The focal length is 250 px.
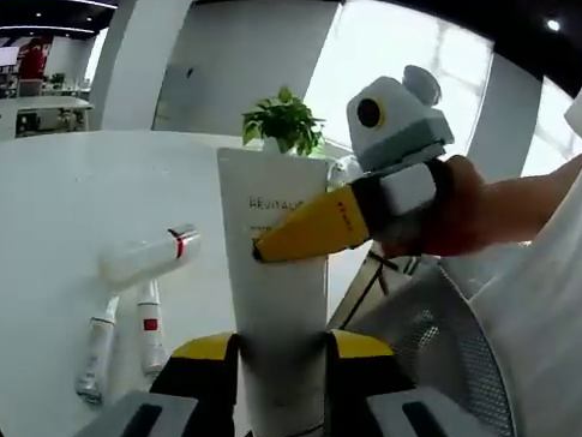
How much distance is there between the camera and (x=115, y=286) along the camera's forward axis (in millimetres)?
248

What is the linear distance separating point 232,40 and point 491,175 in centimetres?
328.2

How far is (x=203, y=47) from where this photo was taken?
8.924 ft

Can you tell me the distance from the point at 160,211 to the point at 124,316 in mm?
269

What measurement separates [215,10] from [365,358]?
399.1 centimetres

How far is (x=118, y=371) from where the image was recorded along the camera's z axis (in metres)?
0.158

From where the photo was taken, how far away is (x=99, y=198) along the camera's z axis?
0.398 meters

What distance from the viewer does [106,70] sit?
1.808 m

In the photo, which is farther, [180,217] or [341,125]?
[341,125]

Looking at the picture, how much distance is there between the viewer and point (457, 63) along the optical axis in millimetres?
1749

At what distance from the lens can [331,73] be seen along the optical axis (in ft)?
7.685

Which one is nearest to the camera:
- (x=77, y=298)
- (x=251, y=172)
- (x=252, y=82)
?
(x=251, y=172)

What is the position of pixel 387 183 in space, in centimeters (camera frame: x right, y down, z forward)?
(4.5, -1.6, 11.2)

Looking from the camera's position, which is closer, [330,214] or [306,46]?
[330,214]

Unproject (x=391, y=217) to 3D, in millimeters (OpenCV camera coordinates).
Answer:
(47, 0, 112)

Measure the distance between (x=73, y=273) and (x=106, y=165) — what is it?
45.3cm

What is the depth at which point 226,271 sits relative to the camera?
0.363 meters

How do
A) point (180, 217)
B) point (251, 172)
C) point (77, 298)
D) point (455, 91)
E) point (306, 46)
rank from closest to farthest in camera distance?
1. point (251, 172)
2. point (77, 298)
3. point (180, 217)
4. point (455, 91)
5. point (306, 46)

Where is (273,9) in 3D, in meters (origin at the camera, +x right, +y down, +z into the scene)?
(-0.181, -2.513, 2.272)

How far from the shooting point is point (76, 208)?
0.339 metres

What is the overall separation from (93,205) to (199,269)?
10.19 inches

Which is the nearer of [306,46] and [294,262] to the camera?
[294,262]

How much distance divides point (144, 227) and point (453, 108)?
2.603 meters
